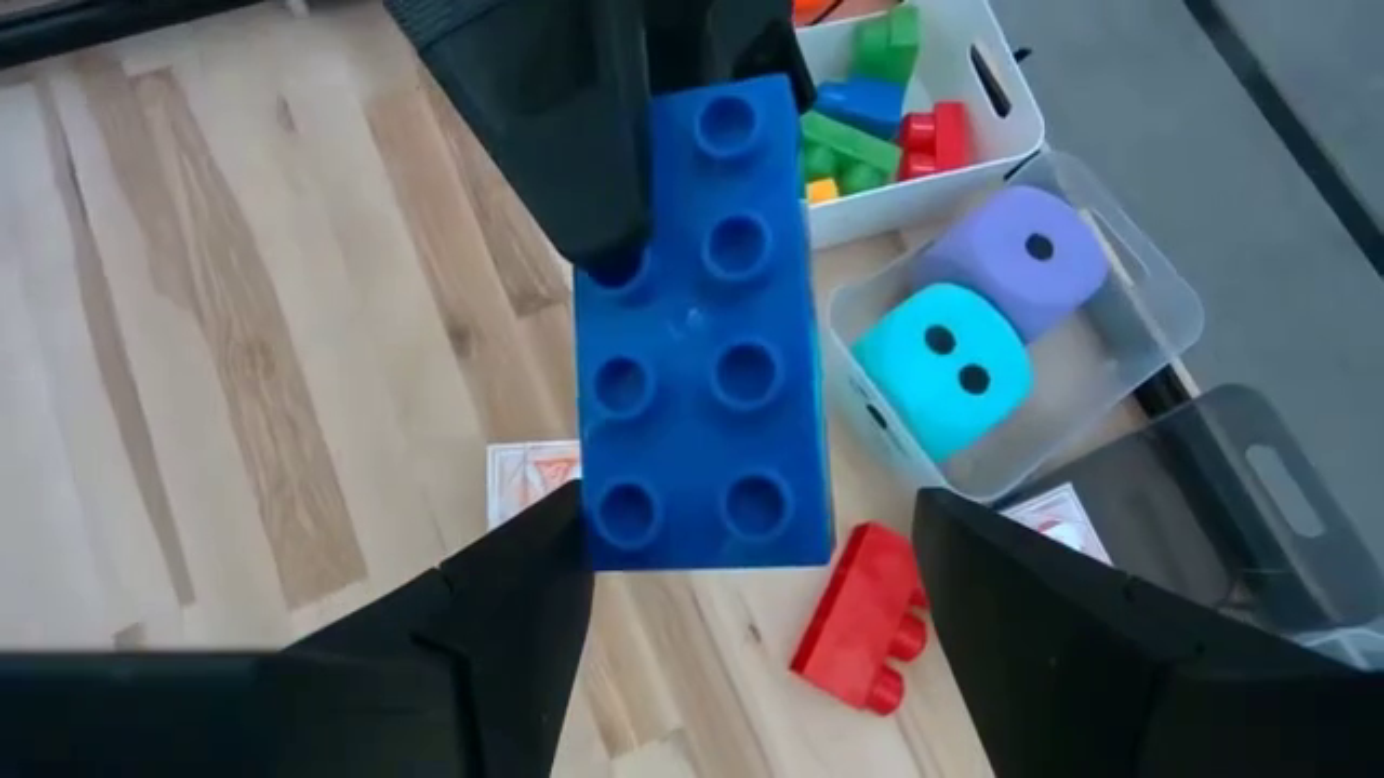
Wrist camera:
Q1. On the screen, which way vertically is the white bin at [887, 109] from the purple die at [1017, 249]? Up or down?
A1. Up

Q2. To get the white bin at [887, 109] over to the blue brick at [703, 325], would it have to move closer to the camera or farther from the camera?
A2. Closer

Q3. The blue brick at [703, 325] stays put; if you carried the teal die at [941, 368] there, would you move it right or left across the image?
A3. Left

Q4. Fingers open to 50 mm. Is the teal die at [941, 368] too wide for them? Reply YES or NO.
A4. YES

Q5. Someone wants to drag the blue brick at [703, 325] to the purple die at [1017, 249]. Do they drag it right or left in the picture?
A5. Right

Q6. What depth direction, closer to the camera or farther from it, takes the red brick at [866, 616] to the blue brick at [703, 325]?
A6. Closer

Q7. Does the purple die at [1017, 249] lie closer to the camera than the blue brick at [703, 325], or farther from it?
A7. Farther

